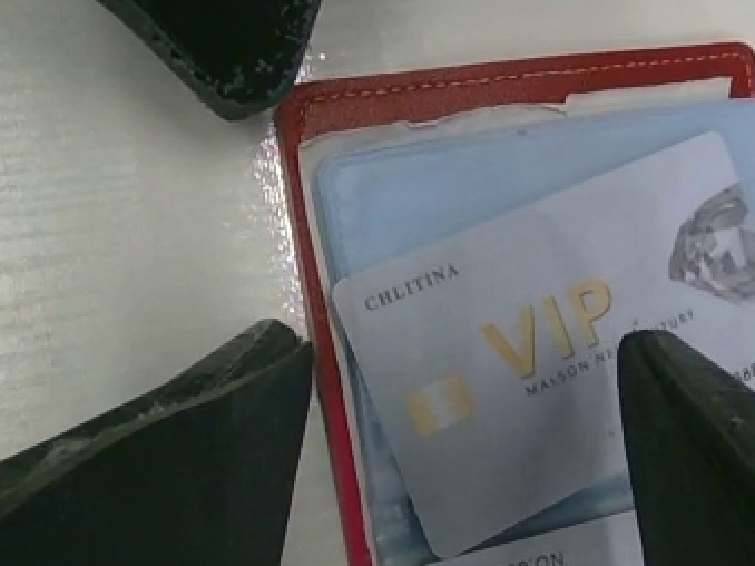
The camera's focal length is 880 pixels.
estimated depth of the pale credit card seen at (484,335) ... 161 millimetres.
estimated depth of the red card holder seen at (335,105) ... 161 millimetres.
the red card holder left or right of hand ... Left.
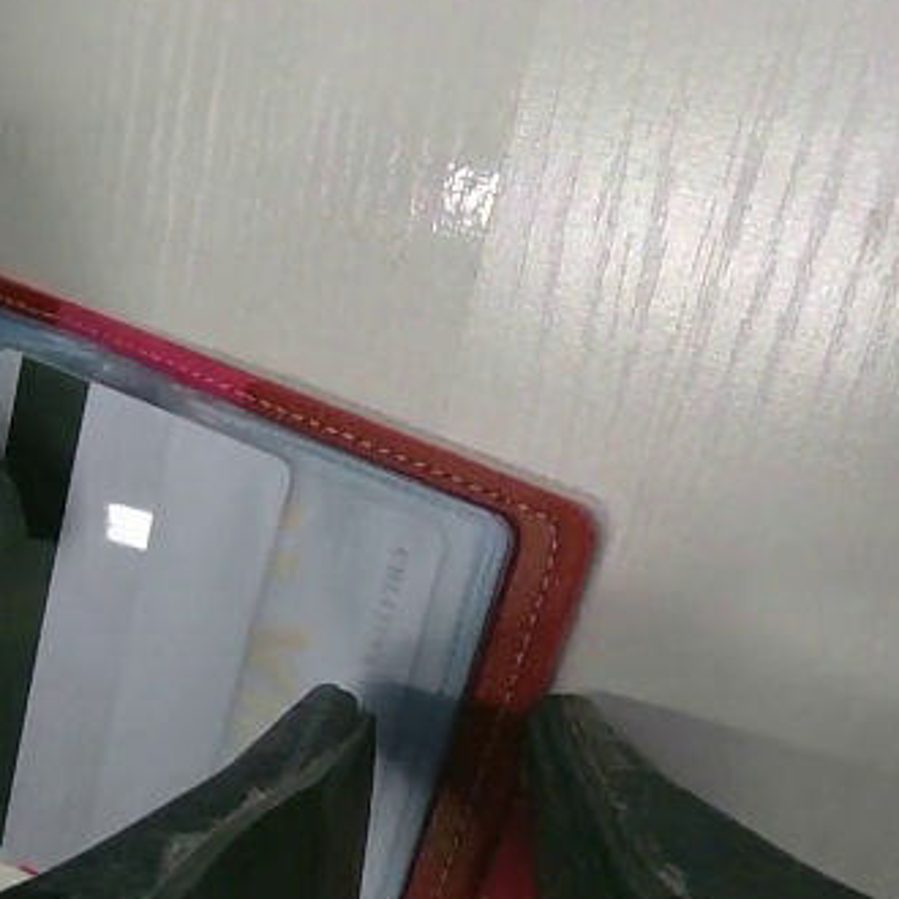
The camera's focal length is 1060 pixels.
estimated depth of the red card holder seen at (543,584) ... 148 millimetres.
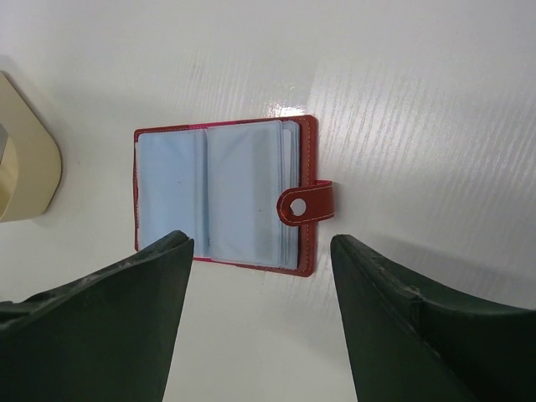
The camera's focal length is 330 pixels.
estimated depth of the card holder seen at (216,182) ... 237 millimetres.
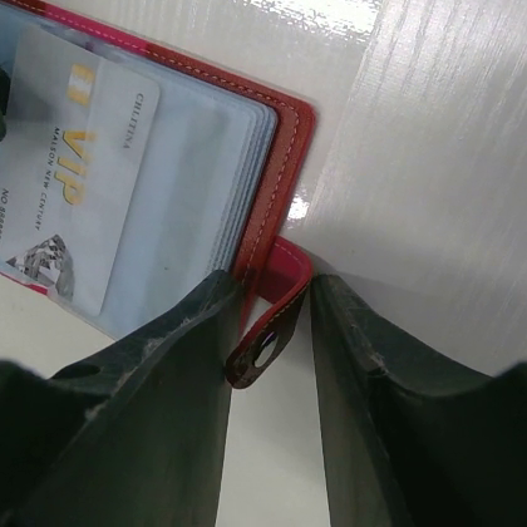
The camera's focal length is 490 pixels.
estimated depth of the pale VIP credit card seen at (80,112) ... 158 millimetres.
